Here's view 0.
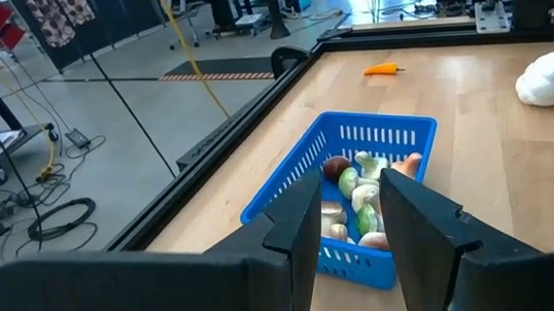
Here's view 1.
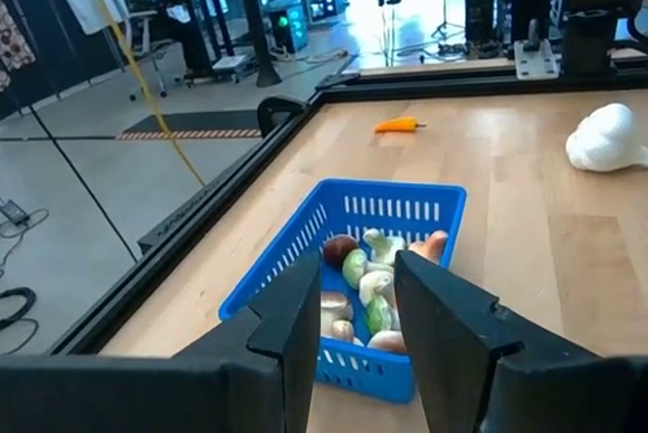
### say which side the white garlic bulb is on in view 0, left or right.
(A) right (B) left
A

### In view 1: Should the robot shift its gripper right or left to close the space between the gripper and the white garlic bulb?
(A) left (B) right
B

